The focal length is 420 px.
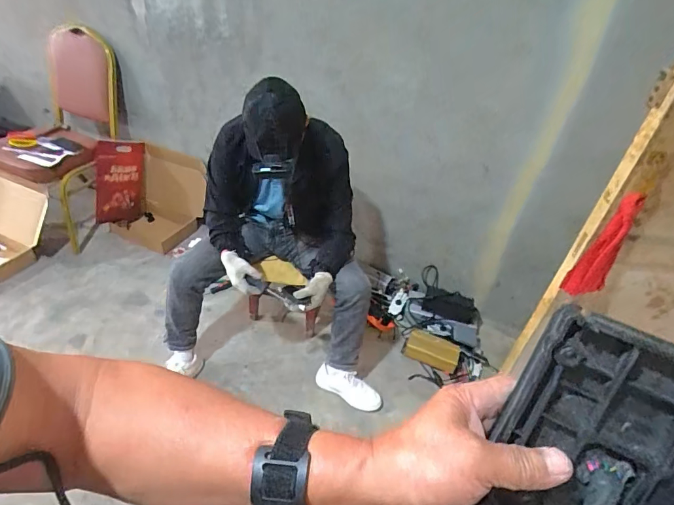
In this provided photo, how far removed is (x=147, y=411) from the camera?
0.935ft

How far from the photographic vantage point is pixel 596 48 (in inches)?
50.86

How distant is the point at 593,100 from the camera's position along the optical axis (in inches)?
55.15

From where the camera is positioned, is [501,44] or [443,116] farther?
[443,116]

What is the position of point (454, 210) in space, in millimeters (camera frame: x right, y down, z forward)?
(477, -171, 1689)

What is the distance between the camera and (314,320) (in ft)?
5.817

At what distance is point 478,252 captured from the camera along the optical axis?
1.711 meters

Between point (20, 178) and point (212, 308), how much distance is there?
1005 mm

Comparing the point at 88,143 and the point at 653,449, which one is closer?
the point at 653,449

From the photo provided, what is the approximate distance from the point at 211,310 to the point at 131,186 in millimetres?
769

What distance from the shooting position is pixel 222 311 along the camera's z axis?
177.8cm

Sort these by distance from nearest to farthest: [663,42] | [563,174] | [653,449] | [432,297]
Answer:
[653,449] → [663,42] → [563,174] → [432,297]

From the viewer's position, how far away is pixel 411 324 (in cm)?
181.3

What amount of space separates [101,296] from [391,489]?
6.578 feet

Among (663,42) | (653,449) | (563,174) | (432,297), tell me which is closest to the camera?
(653,449)

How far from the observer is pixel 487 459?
248 millimetres

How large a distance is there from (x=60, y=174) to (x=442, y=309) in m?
1.781

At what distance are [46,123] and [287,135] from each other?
1.681m

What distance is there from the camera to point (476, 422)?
27.6 cm

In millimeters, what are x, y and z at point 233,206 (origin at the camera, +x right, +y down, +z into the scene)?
(-357, -159, 1432)

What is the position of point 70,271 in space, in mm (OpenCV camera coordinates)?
(-1223, 86, 1913)

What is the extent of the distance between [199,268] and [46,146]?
1023 millimetres

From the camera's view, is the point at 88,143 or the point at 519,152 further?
the point at 88,143
